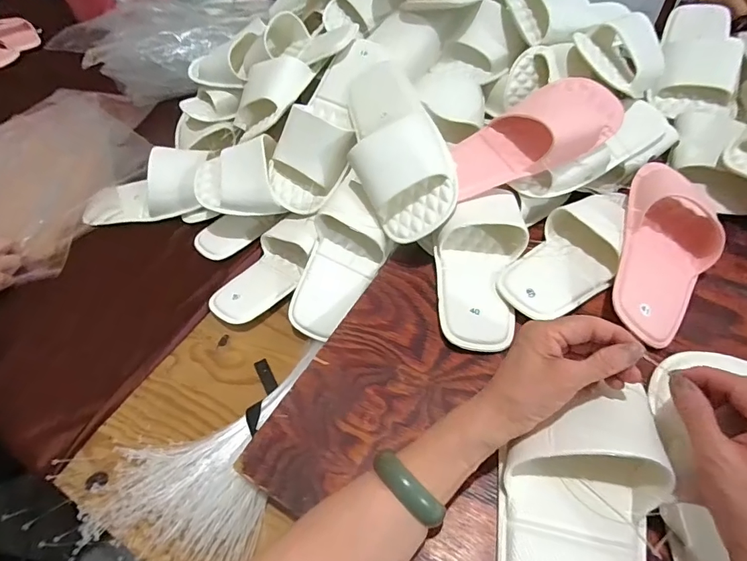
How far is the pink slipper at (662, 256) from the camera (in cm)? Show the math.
Edges: (663, 163), (663, 348)
Actual span across the line of sight ≈ 19.4 cm
Span in pixels = 348 - 163 = 185 px
Focal length ≈ 440 px
Distance = focal length · actual span / span in pixels = 440 · 19.4 / 185 = 46.1 cm
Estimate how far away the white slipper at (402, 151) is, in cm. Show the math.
Edges: (358, 75), (435, 229)
Actual span across the line of sight ≈ 20.0 cm
Span in pixels = √((435 - 358)² + (229 - 75)²) = 172 px
Distance = focal length · actual span / span in pixels = 440 · 20.0 / 172 = 51.2 cm
